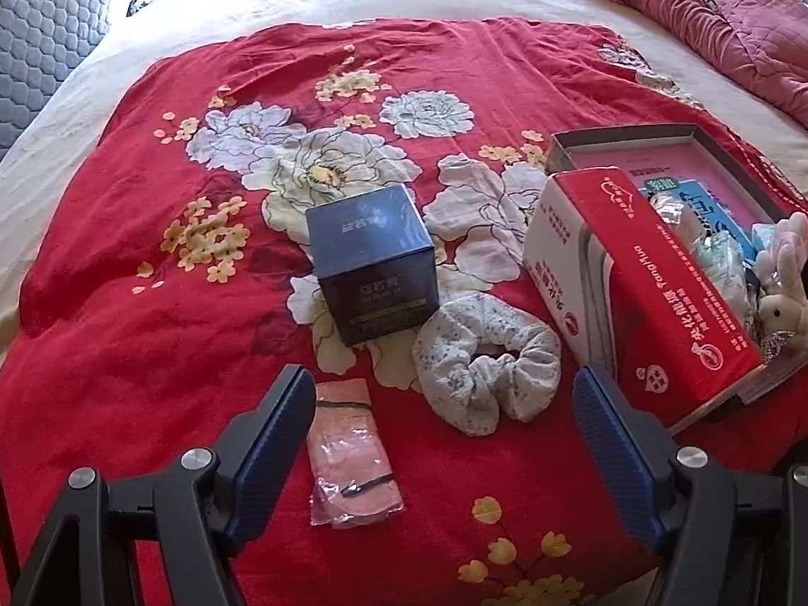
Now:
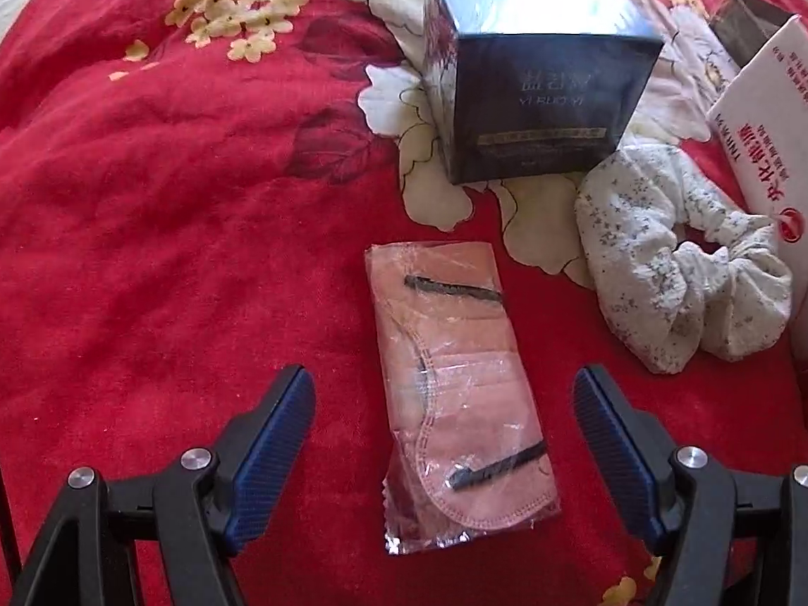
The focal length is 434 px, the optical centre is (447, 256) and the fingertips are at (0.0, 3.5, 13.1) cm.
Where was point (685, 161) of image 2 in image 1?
[490, 302]
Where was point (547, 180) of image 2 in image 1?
[400, 334]
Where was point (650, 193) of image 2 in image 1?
[459, 330]
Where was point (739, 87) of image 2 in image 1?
[529, 235]
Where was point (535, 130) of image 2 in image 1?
[382, 310]
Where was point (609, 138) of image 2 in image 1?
[431, 302]
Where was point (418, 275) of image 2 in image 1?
[322, 399]
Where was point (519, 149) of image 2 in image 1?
[380, 320]
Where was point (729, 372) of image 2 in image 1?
[527, 428]
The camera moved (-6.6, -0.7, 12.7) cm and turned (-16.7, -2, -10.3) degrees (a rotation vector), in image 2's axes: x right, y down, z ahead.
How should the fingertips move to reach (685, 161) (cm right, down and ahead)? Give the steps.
Same point in image 1: (490, 302)
Lens distortion: too large to triangulate
Depth ~ 17.1 cm
Right of the camera ~ 10.7 cm
Down from the camera ~ -4.3 cm
Offset = (right, down, depth) - fingertips = (10.7, -4.3, 17.1) - (0.0, 3.5, 13.1) = (10.7, -7.8, 4.0) cm
Is that point where the fingertips would close? no
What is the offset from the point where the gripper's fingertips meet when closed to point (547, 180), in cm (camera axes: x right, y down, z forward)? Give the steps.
Same point in image 1: (400, 334)
Lens distortion: small
With the camera's turn undone = (400, 334) rotated by (16.7, 2, 10.3) degrees = (414, 199)
Parallax in x = 414 - 547 = -133 px
Pixels from centre = 414 - 447 = -33 px
Depth = (focal length * move right - pixels from centre * move ahead) / parallax = (434 * (-6.6) - (-33) * 12.7) / (-133) = (-2864.4 - (-419.1)) / (-133) = -2445.3 / (-133) = 18.4 cm
Right of the camera = (x - centre x) * depth / focal length = (547 - 447) * 18.4 / 434 = 4.2 cm
Down from the camera = (y - centre y) * depth / focal length = (180 - 256) * 18.4 / 434 = -3.2 cm
Offset = (right, down, depth) - fingertips = (4.2, -3.2, 18.4) - (0.0, 3.5, 13.1) = (4.2, -6.7, 5.3) cm
Is that point where the fingertips would close? no
